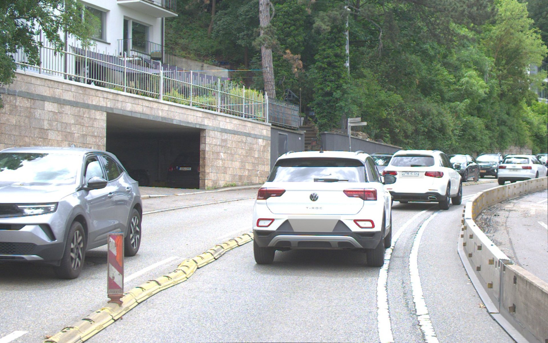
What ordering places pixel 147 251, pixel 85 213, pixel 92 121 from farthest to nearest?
pixel 92 121 → pixel 147 251 → pixel 85 213

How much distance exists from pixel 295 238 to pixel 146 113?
19.2m

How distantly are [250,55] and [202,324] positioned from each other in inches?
1916

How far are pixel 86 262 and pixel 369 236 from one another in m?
3.50

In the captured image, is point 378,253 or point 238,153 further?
point 238,153

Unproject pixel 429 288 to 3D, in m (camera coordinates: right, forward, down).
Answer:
(1.82, 11.35, 1.38)

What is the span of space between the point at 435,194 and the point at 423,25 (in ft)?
105

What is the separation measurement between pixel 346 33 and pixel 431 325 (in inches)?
1506

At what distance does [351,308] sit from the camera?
32.2ft

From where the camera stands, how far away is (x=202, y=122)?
1348 inches

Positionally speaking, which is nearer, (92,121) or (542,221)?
(542,221)

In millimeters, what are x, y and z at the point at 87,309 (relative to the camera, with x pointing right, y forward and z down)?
(-1791, 9474, 1360)

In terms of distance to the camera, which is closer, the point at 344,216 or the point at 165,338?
the point at 165,338

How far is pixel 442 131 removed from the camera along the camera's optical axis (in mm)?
57988

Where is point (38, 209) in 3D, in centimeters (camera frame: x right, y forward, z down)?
(-270, 1128, 48)

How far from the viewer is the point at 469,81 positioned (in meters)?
66.8

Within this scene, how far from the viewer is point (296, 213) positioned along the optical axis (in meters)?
12.4

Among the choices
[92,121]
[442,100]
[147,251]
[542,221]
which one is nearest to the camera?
[147,251]

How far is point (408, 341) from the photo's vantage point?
26.7ft

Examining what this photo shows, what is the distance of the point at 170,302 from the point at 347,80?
121 feet

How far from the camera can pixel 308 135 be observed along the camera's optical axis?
43.3 meters

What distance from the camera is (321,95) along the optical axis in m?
46.6

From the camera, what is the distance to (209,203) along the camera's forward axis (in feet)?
89.4
